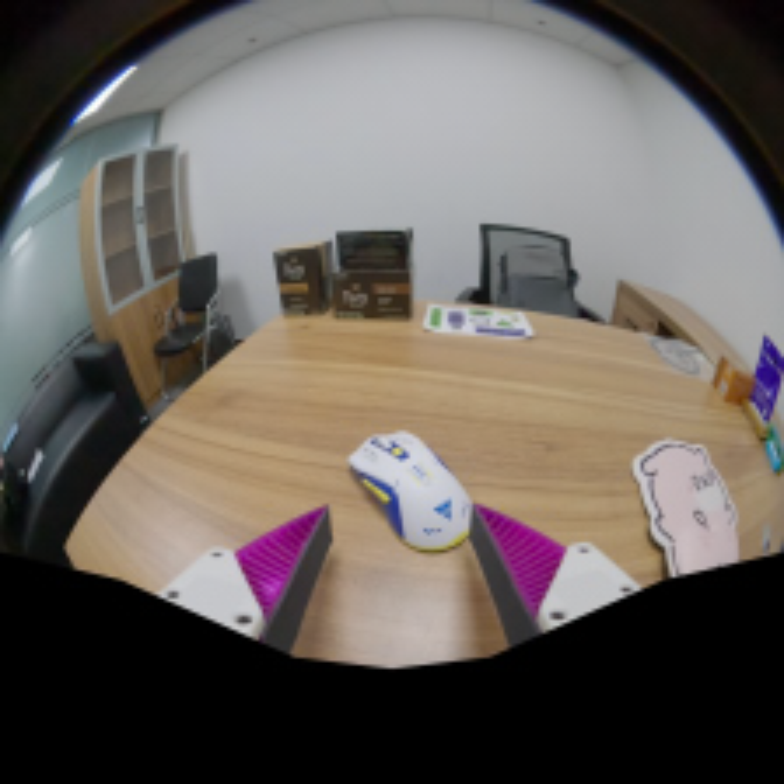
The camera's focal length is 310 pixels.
Width-wise, the mouse comes in at 5.6 cm.
The camera sees the mouse at a depth of 20.8 cm.
